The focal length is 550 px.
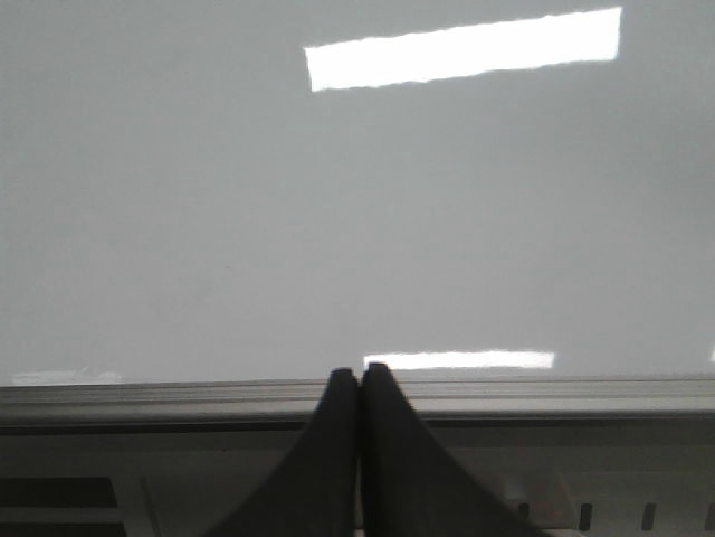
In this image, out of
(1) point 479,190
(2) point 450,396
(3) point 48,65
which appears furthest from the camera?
(3) point 48,65

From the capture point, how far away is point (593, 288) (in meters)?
0.291

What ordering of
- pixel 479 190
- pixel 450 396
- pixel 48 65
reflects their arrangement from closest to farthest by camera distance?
pixel 450 396, pixel 479 190, pixel 48 65

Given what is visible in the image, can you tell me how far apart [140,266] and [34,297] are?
65mm

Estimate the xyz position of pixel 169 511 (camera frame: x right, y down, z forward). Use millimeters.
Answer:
(-130, 172, 373)

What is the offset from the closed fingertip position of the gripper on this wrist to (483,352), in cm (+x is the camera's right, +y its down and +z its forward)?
(6.3, 1.9, 17.3)

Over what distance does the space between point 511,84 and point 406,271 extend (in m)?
0.123

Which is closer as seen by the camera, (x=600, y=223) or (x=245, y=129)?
(x=600, y=223)

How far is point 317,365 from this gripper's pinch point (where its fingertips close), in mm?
183

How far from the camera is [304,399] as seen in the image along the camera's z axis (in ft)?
0.954

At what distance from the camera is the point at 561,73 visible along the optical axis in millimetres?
311

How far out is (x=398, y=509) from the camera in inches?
2.61

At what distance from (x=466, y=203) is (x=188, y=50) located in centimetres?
19.4

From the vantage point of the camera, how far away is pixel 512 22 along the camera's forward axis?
0.317m

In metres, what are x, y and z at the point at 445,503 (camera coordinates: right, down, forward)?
(0.010, 0.030, 0.067)

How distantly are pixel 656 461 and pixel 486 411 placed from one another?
0.137 meters

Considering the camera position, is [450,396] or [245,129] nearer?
[450,396]

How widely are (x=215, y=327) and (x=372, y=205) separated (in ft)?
0.367

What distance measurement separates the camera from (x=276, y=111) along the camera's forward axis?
32.6 centimetres

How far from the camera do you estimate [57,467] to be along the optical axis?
0.355 meters

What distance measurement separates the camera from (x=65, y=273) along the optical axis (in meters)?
0.322

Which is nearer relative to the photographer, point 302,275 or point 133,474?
point 302,275

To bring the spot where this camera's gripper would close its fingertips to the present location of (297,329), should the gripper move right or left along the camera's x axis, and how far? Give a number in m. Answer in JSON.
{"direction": "left", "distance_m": 0.036}

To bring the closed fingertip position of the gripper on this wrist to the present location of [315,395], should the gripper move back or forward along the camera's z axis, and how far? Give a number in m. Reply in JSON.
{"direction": "forward", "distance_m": 0.174}

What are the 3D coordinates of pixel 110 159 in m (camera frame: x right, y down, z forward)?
(-0.152, -0.059, 0.333)

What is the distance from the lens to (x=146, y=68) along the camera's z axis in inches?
13.39

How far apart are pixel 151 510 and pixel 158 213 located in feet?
0.666
